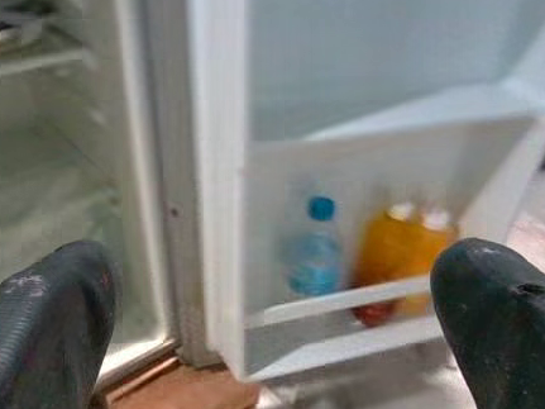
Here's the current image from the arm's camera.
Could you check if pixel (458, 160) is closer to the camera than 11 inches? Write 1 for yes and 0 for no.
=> 0
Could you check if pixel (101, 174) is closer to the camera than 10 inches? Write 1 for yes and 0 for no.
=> 0
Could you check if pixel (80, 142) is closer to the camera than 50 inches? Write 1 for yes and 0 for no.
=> 1
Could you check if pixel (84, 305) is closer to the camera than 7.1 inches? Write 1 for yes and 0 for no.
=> 1
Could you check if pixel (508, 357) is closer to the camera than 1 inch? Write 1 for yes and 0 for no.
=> 0
